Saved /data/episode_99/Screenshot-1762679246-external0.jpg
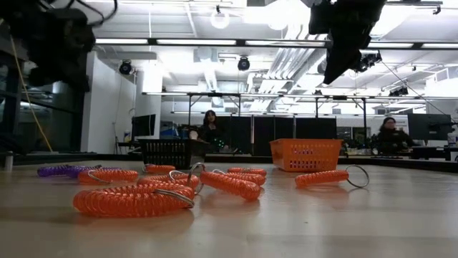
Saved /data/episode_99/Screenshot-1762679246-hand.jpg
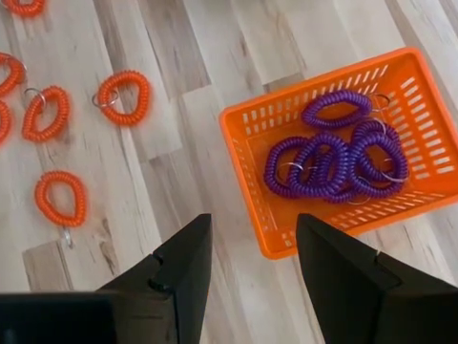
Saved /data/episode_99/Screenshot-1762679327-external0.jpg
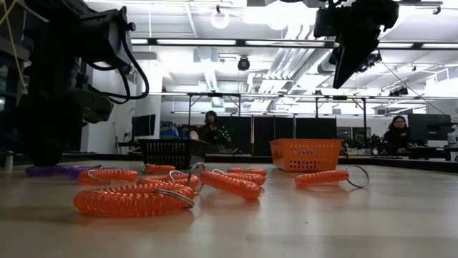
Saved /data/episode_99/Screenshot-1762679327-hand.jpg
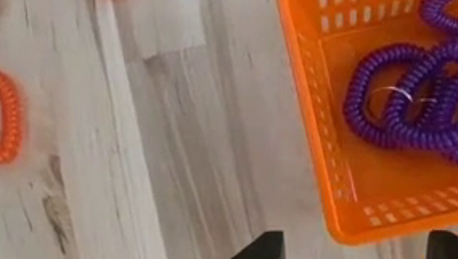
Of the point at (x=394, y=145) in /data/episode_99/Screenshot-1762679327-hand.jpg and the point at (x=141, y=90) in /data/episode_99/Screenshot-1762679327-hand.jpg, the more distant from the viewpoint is the point at (x=141, y=90) in /data/episode_99/Screenshot-1762679327-hand.jpg.
